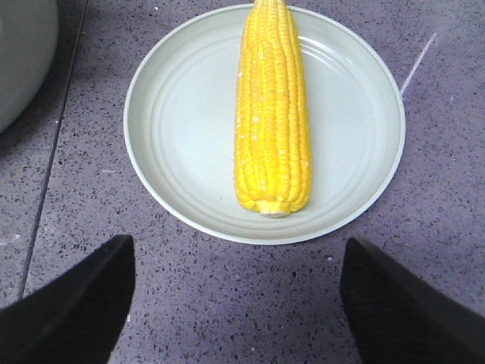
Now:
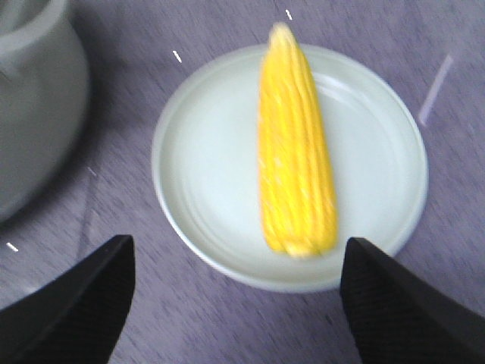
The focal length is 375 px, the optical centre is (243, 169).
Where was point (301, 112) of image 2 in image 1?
[281, 67]
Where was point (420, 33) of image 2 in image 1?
[409, 2]
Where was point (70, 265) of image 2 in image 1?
[29, 216]
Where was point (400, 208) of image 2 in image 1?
[376, 172]
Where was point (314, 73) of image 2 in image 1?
[300, 32]
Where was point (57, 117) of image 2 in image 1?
[20, 57]
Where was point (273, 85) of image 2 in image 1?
[255, 38]
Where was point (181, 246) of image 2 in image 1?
[149, 202]
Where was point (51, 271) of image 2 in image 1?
[7, 220]
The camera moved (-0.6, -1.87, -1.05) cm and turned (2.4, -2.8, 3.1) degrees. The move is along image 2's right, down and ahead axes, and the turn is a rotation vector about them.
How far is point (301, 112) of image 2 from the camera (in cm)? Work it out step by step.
Match in image 1: (281, 67)
Lens distortion: small
Corrected for the turn = (281, 67) rotated by (-2.4, 2.8, -3.1) degrees = (294, 81)
Shift in y = 81 - 112 = -31 px
Pixels from centre = 81 - 169 = -88 px
Depth = (focal length * move down - pixels from centre * move ahead) / shift = (375 * (-1.87) - (-88) * (-1.05)) / (-31) = (-701.25 - 92.4) / (-31) = -793.65 / (-31) = 25.6 cm
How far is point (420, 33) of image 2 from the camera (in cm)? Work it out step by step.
Match in image 1: (409, 2)
Lens distortion: small
Corrected for the turn = (409, 2) rotated by (-2.4, 2.8, -3.1) degrees = (419, 8)
Shift in y = 8 - 33 = -25 px
Pixels from centre = 8 - 169 = -161 px
Depth = (focal length * move down - pixels from centre * move ahead) / shift = (375 * (-1.87) - (-161) * (-1.05)) / (-25) = (-701.25 - 169.05) / (-25) = -870.3 / (-25) = 34.8 cm
